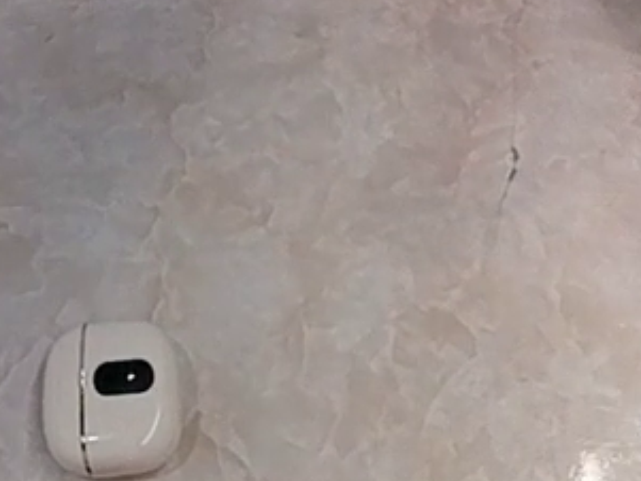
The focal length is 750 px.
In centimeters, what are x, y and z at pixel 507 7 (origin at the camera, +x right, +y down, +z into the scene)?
(10.4, -12.6, 39.1)

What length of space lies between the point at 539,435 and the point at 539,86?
180 mm

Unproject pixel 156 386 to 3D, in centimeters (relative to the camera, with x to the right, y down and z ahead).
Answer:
(-5.0, 4.5, 22.5)

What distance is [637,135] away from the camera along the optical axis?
32.9 cm

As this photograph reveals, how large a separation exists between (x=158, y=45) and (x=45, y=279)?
0.15 meters

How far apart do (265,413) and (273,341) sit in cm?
2.8

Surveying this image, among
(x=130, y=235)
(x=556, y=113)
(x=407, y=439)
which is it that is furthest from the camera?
(x=556, y=113)

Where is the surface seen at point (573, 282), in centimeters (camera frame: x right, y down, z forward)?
(9.7, 1.6, 27.7)

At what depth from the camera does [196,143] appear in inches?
12.70

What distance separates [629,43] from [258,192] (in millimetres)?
221

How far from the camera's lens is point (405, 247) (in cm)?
28.7

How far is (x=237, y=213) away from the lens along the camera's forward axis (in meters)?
0.30

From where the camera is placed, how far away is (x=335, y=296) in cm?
27.3

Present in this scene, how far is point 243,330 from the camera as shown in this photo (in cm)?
26.3

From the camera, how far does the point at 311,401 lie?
0.25 m

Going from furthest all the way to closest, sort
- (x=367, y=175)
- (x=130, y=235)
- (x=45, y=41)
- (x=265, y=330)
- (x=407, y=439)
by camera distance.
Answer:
(x=45, y=41) > (x=367, y=175) > (x=130, y=235) > (x=265, y=330) > (x=407, y=439)

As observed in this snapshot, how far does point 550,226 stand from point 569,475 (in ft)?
0.34

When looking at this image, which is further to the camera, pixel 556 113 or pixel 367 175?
pixel 556 113

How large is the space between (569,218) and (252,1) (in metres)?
0.20

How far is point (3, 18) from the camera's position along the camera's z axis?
389 millimetres

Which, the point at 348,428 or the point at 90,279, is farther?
the point at 90,279

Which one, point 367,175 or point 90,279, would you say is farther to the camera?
point 367,175

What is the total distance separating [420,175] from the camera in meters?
0.31
